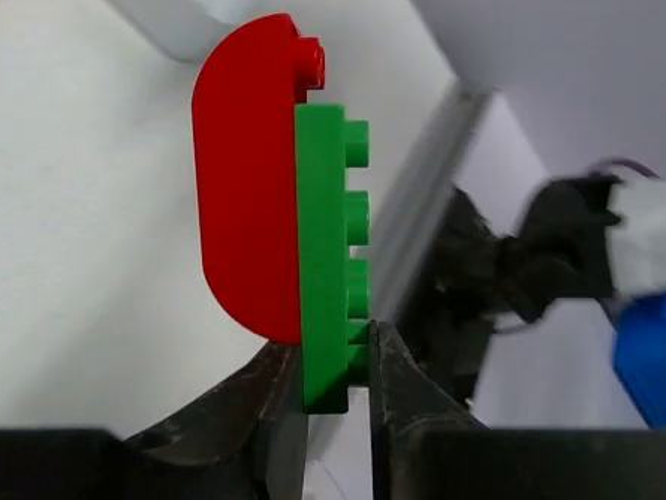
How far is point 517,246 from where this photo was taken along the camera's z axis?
16.05 inches

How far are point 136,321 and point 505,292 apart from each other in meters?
0.252

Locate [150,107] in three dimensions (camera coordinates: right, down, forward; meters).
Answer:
(-0.098, -0.077, 0.323)

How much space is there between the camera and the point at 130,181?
0.998 ft

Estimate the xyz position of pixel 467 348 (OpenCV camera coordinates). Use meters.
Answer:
(0.108, 0.079, 0.466)

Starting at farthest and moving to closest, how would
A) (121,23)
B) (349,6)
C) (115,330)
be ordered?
(349,6) → (121,23) → (115,330)

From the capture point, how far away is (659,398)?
0.688m

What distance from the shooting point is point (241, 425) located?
0.082 meters

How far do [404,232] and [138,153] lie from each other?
8.87 inches

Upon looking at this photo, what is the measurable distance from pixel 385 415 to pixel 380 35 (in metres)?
0.468

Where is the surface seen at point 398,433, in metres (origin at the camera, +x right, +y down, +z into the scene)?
(0.009, 0.024, 0.077)

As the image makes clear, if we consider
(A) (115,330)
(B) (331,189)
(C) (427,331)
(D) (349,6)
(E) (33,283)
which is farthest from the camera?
(D) (349,6)

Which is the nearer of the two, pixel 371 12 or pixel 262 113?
pixel 262 113

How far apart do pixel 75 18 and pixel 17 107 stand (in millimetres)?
62

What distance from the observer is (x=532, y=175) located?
2.163 feet

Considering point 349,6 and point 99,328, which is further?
point 349,6

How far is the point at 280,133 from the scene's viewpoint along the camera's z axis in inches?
4.96

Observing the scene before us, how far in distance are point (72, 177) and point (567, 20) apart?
0.510 m

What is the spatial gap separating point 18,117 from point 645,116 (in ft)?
1.940

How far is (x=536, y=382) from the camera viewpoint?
0.559m

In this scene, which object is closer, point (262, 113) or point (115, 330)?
point (262, 113)

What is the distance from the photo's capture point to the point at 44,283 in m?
0.262

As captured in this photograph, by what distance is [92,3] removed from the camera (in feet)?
1.027
